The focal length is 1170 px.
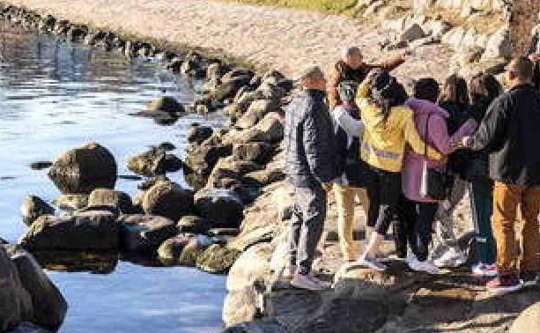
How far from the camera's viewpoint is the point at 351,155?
38.3ft

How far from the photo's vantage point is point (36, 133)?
2682cm

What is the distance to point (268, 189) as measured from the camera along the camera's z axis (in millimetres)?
18626

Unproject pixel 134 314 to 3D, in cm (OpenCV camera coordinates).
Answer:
(-154, 168, 1320)

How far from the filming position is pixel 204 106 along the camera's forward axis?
102 feet

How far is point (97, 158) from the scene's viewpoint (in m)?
20.5

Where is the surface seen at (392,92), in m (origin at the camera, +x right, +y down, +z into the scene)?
(1.16, -0.71, 11.26)

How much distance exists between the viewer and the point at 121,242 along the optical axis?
16118 millimetres

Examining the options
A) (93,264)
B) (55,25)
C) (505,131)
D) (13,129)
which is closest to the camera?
(505,131)

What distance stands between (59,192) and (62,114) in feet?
34.7

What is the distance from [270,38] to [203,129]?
18569mm

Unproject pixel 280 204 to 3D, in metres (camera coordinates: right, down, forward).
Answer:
(0.14, 0.52, 16.02)

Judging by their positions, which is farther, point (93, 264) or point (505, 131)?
point (93, 264)

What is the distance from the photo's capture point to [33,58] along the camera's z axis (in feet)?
151

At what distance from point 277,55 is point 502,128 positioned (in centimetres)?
3027

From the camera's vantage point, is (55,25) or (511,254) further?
(55,25)

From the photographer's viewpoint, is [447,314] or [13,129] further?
[13,129]

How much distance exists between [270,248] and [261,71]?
25.0m

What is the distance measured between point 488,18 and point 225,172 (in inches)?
556

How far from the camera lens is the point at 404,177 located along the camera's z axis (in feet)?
37.3

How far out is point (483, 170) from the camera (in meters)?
11.3

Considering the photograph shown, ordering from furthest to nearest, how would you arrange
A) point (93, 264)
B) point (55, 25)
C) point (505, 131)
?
point (55, 25), point (93, 264), point (505, 131)

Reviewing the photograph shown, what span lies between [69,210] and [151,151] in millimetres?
4438
